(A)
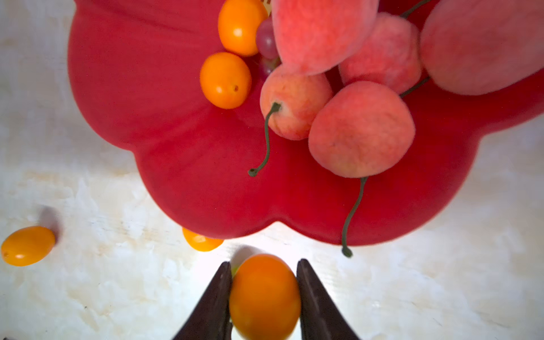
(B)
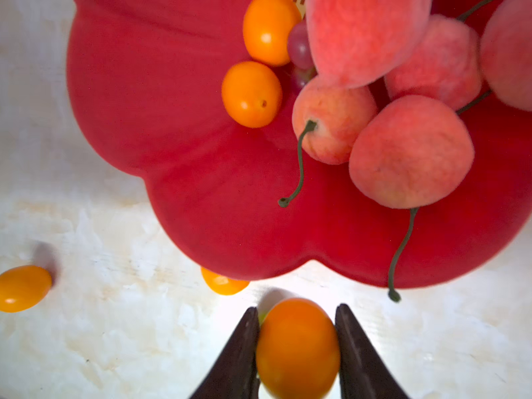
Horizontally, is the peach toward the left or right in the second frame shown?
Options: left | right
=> right
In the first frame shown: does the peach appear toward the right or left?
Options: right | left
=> right
